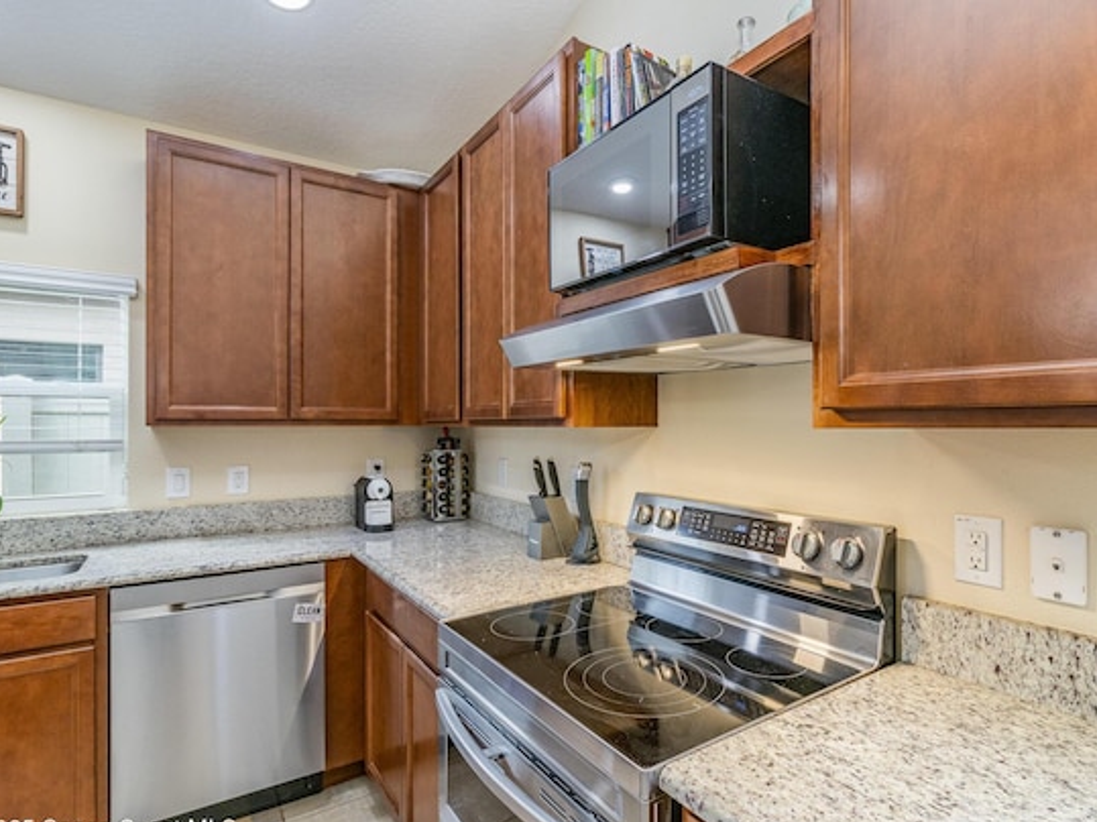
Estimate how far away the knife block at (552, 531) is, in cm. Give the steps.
Opposite edges: (552, 494), (552, 559)
Physical size ≈ 21.6 cm
Size in pixels = 559 − 494 = 65 px
Focal length ≈ 610 px
Distance = focal length × physical size / size in pixels = 610 × 21.6 / 65 = 202.7 cm
